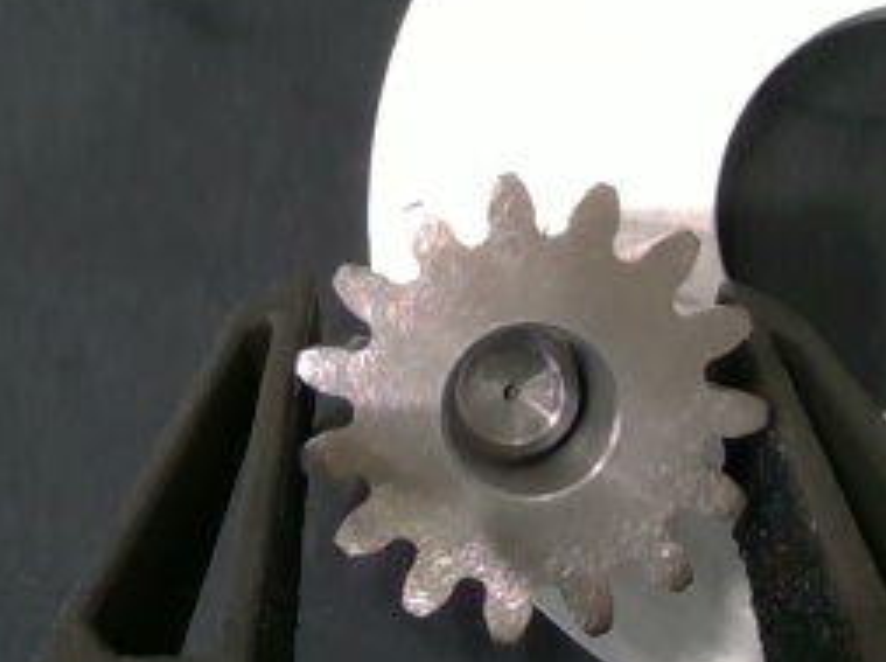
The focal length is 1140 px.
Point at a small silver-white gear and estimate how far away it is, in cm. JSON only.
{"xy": [530, 443], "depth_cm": 10.9}
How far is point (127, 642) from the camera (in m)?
0.083
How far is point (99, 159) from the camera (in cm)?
15.8
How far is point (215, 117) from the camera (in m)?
0.156
